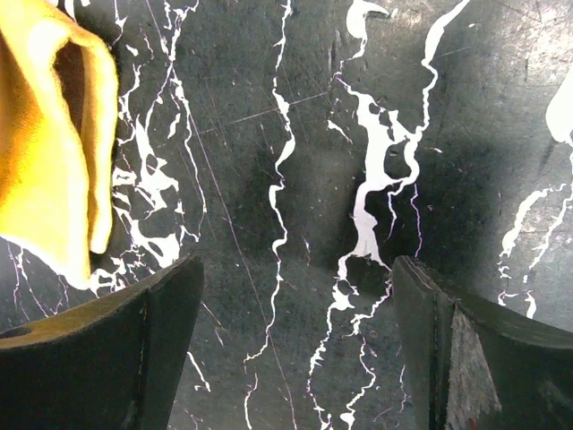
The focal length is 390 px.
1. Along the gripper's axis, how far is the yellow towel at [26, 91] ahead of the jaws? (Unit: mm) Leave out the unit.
60
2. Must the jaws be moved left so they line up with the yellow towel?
Yes.
